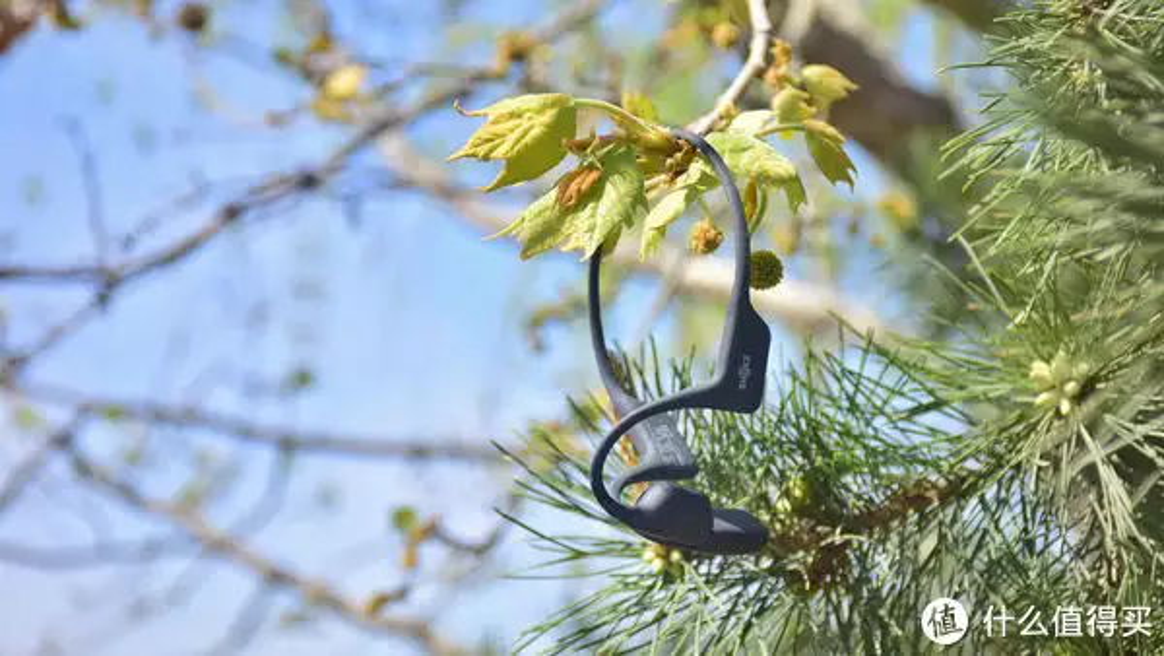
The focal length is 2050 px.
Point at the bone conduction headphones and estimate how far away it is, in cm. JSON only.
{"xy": [662, 431], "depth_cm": 59.2}
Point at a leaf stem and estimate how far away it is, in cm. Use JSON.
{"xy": [615, 113], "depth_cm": 60.1}
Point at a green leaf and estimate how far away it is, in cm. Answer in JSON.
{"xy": [584, 214], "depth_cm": 58.1}
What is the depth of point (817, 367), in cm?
71.6
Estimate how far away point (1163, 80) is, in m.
0.602
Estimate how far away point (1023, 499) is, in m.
0.679
